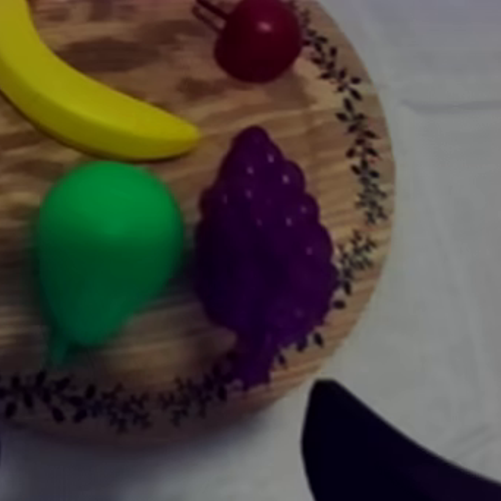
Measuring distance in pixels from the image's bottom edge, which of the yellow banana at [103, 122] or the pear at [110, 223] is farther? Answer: the yellow banana
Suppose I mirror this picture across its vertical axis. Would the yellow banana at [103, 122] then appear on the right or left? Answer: right
